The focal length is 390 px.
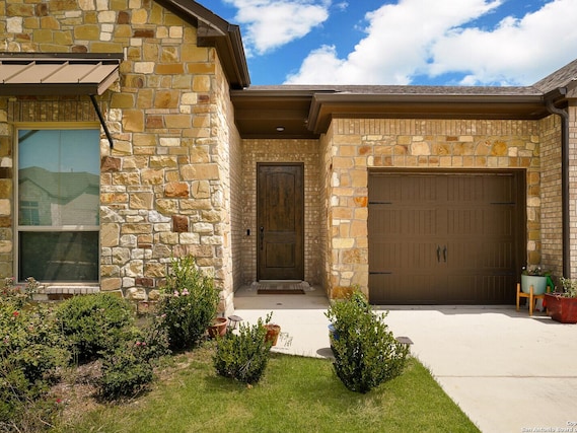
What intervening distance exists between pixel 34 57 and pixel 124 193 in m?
2.07

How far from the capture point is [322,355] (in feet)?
13.2

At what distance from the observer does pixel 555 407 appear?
3.02m

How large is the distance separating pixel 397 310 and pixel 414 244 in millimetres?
1140

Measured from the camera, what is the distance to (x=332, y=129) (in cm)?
632

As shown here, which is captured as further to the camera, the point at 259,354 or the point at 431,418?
the point at 259,354

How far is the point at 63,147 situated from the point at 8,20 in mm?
1721

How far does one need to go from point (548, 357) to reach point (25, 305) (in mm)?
6109

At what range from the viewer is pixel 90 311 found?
13.3ft

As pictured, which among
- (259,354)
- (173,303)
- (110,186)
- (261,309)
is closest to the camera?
(259,354)

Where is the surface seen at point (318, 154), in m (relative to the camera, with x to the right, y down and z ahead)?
(0.65, -1.34, 8.46)

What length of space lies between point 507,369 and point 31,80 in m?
5.80

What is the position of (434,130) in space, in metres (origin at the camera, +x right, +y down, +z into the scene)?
(2.34, -1.38, 6.31)

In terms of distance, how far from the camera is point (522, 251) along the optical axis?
6.42m

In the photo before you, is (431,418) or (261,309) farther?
(261,309)

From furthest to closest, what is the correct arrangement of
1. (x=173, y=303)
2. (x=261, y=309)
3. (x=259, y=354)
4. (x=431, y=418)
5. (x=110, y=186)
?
1. (x=261, y=309)
2. (x=110, y=186)
3. (x=173, y=303)
4. (x=259, y=354)
5. (x=431, y=418)

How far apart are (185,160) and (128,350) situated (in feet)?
8.08

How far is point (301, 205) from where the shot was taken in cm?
861

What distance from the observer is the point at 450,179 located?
6.55m

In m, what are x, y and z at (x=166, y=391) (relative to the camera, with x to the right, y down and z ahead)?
(-1.02, 1.46, 3.27)

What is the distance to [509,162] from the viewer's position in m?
6.35

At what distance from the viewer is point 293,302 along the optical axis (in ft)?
21.8

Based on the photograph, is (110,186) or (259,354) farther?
(110,186)
